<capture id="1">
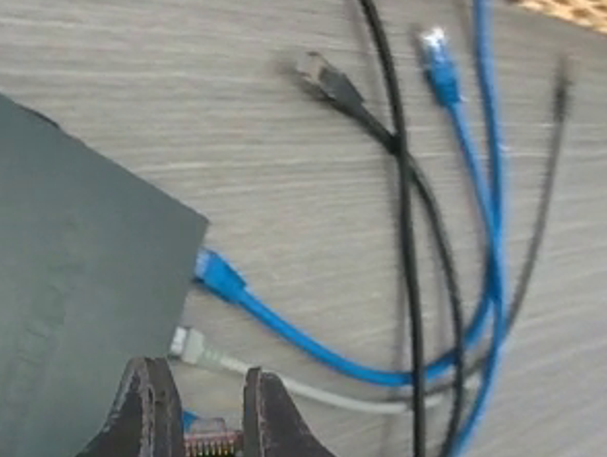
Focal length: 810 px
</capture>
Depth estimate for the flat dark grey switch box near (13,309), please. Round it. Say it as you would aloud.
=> Twenty-four centimetres
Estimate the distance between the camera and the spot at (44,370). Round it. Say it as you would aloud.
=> Twenty-four centimetres
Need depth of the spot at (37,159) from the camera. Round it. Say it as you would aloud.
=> Twenty-five centimetres
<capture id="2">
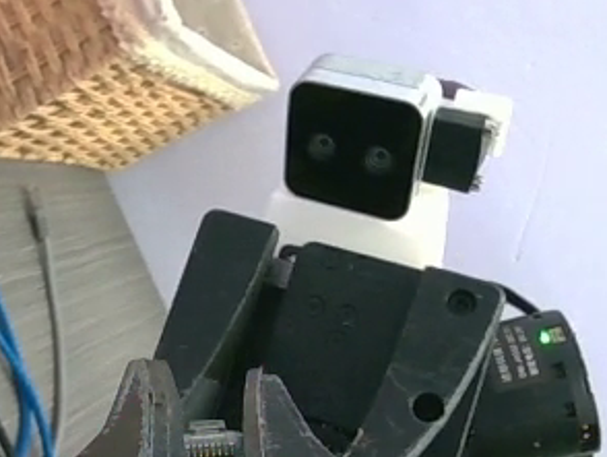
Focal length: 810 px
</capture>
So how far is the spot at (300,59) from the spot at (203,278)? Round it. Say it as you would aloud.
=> Fifty-six centimetres
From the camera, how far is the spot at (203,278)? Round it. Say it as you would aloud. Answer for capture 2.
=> Twenty-two centimetres
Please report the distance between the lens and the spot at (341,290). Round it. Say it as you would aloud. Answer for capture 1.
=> Thirty-nine centimetres
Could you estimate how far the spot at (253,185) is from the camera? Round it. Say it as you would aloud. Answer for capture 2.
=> Seventy-seven centimetres
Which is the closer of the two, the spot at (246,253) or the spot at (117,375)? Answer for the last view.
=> The spot at (246,253)
